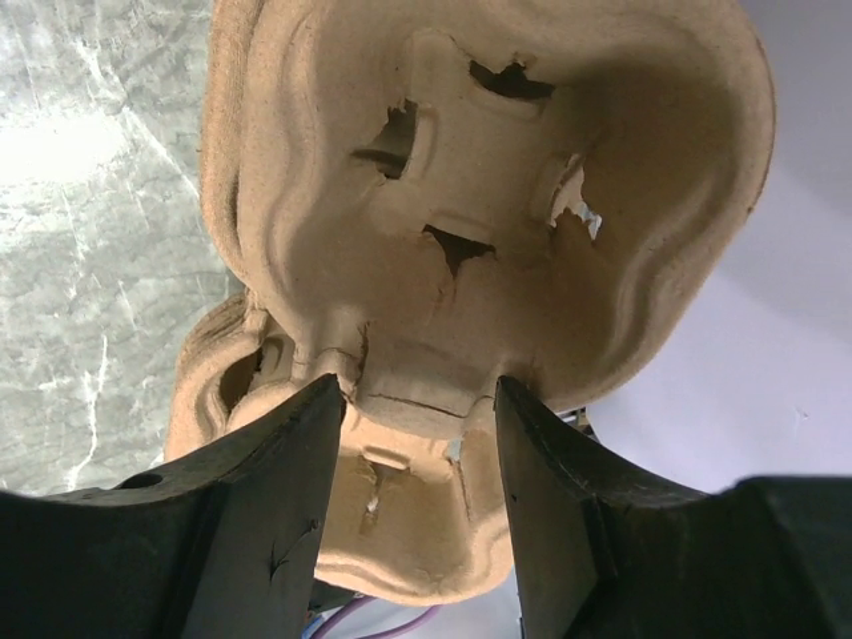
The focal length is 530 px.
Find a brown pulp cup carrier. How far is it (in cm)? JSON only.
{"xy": [459, 193], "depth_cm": 14.9}
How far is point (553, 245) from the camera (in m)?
0.149
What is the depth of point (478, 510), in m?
0.177
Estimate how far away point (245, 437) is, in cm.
9.5
